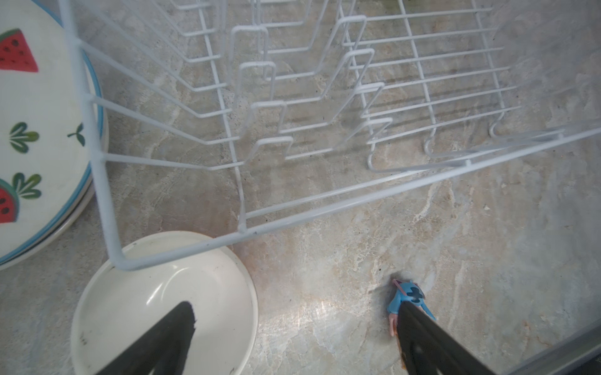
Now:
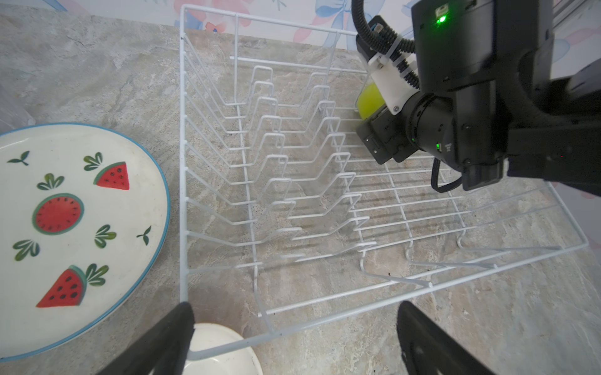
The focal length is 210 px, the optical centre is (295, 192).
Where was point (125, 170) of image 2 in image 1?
[25, 43]
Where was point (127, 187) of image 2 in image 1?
[34, 69]
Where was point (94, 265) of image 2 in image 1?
[21, 175]
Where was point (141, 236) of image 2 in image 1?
[73, 135]
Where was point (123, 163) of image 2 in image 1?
[18, 31]
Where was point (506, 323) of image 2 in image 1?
[530, 216]
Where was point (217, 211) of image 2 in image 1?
[179, 103]
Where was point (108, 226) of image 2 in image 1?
[24, 124]
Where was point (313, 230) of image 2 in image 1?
[308, 123]
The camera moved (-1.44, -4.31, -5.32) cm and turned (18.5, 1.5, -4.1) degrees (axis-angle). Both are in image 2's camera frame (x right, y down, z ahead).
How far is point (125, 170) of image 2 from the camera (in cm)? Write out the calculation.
In image 1: (25, 43)
Lens distortion: small, but non-square pixels can throw off triangulation
Depth ≈ 23.8 cm
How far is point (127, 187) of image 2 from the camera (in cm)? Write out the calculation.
In image 1: (34, 69)
Lens distortion: small, but non-square pixels can throw off triangulation
Depth ≈ 23.2 cm
